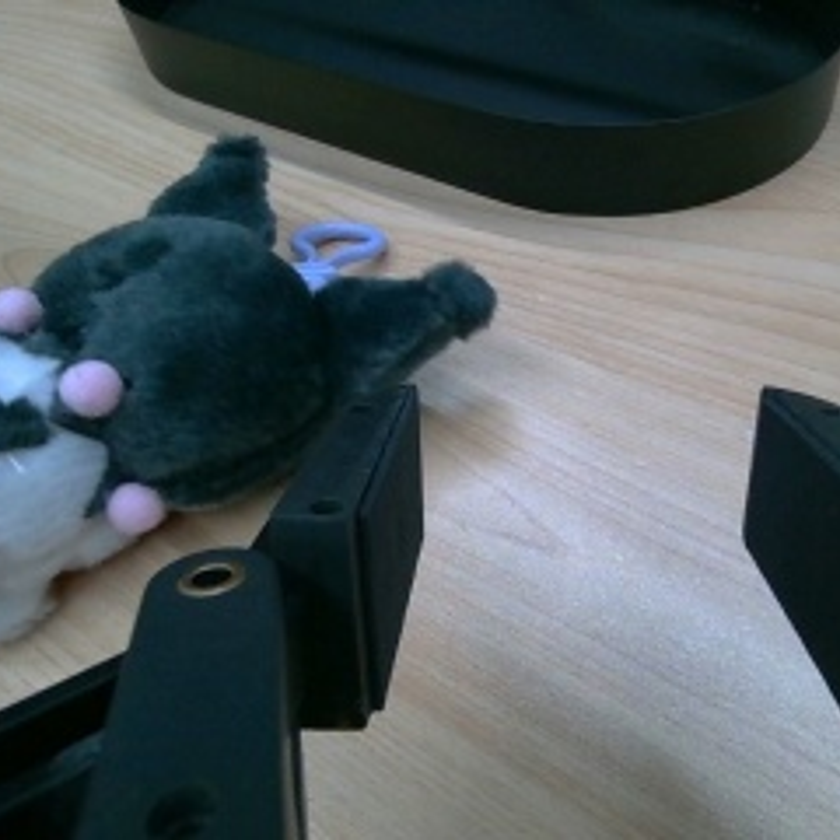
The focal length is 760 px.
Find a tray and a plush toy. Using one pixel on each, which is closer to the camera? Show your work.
Tray: pixel (680, 127), depth ≈ 20.5 cm
Plush toy: pixel (1, 446), depth ≈ 13.7 cm
Depths: 13.7 < 20.5
Closer: plush toy
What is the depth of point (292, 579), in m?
0.072
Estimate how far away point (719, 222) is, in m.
0.223
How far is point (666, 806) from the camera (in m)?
0.127
